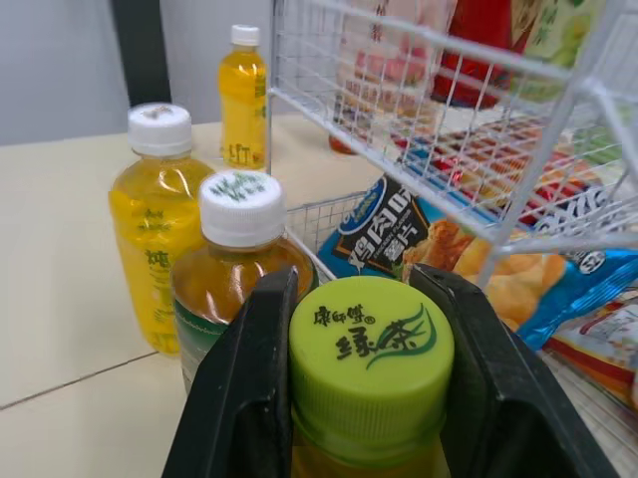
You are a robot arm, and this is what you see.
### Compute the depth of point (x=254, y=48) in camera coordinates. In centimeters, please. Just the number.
42.6

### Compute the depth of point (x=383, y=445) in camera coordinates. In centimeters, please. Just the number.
6.5

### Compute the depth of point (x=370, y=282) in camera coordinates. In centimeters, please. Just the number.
8.3

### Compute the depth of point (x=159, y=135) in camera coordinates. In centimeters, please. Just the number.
18.8

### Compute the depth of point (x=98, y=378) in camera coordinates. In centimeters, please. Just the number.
25.6

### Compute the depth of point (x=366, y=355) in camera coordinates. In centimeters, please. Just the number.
6.7

